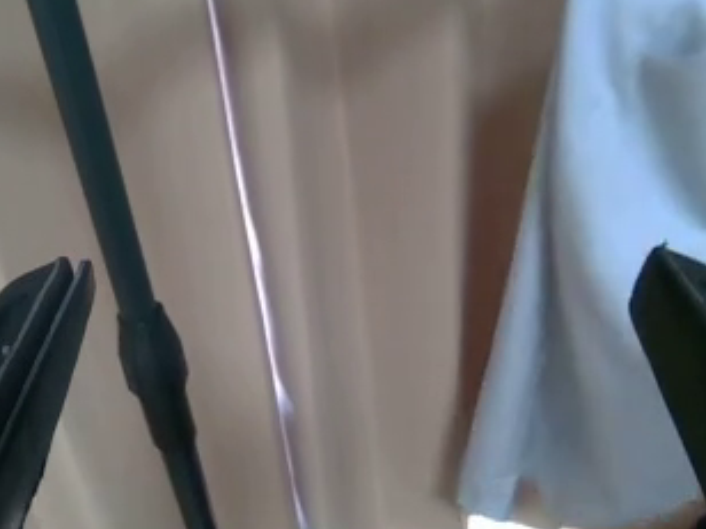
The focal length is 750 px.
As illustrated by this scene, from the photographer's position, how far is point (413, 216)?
2.151ft

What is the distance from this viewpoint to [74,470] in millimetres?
714

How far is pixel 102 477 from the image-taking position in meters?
0.736

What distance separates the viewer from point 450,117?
1.995ft

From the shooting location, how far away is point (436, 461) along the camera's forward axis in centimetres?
87.4

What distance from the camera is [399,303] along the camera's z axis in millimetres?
706

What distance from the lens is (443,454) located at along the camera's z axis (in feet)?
2.848
